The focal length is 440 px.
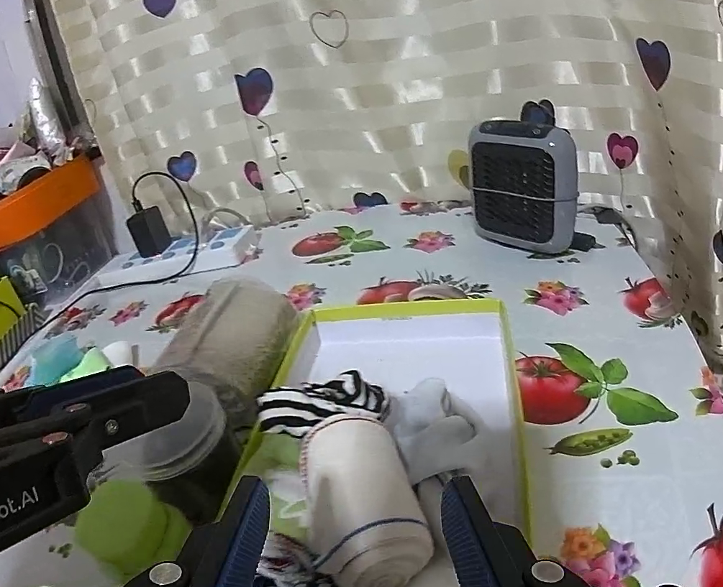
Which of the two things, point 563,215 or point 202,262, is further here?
point 202,262

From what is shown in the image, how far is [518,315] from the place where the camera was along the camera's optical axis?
0.351m

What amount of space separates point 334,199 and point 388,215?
9.0 cm

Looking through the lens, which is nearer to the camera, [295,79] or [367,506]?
[367,506]

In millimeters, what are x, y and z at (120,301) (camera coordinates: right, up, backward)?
(-330, 1, -548)

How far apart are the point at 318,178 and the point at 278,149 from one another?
0.069 m

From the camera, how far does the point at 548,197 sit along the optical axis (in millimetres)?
391

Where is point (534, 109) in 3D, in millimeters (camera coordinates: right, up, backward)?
(210, 236, -488)

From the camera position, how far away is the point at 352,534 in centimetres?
14.1

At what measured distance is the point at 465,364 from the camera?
0.307 metres

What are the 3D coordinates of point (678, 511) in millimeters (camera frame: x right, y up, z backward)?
(175, -108, -173)

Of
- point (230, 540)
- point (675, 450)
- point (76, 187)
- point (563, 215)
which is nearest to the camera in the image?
point (230, 540)

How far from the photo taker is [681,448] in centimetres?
20.5

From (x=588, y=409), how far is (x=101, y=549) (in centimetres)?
29.1

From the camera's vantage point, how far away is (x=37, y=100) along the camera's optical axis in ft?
1.919

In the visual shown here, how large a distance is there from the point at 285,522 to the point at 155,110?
612 mm

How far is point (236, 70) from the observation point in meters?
0.520

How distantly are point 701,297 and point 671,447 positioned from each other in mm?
348

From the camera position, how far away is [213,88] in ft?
1.791

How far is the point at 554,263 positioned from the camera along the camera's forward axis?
0.418 metres

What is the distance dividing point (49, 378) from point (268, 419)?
1.050ft

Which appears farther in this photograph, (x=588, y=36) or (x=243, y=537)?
(x=588, y=36)

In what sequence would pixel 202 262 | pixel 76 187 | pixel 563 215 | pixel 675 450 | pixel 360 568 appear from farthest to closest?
pixel 76 187
pixel 202 262
pixel 563 215
pixel 675 450
pixel 360 568
